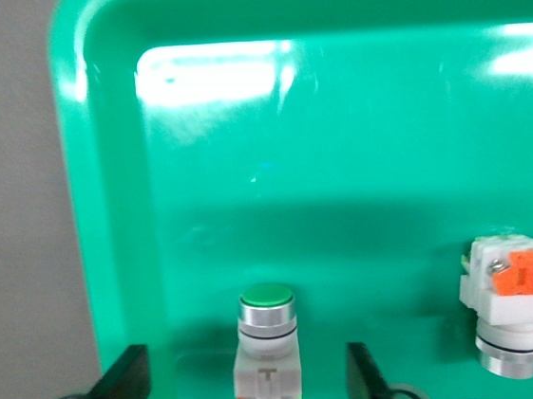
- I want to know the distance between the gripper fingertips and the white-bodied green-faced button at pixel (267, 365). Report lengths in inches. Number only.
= 0.3
